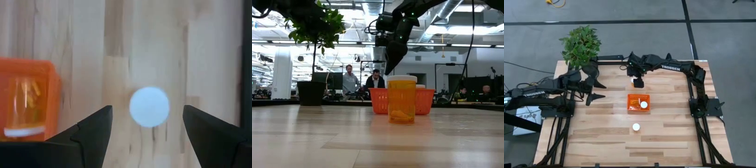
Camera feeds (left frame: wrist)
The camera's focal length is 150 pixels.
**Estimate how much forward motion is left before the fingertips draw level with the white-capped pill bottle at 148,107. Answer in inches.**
2.0 inches

